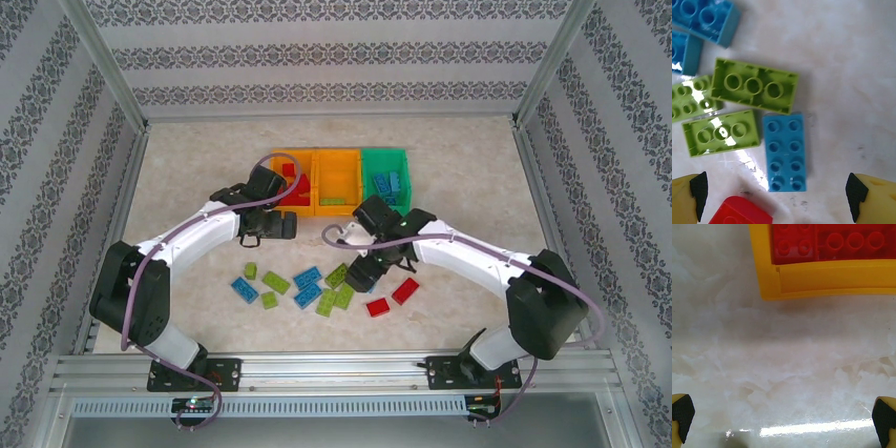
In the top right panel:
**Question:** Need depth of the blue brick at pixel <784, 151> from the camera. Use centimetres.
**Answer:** 14.7

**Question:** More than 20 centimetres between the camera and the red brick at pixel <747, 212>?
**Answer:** no

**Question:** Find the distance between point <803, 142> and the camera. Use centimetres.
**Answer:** 14.5

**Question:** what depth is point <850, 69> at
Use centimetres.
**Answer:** 15.4

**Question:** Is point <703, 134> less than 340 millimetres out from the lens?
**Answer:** yes

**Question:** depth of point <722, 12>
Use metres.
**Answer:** 0.139

